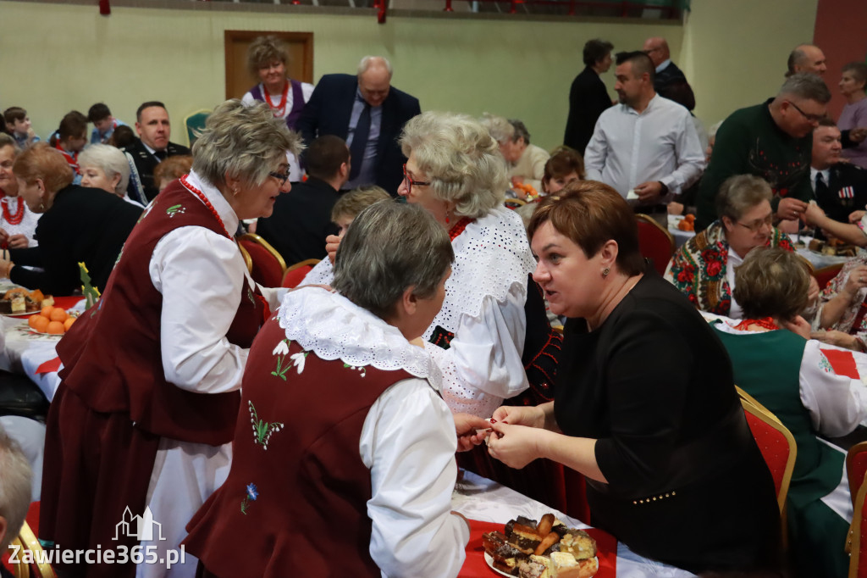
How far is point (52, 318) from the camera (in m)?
3.21
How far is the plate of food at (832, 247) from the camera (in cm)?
472.7
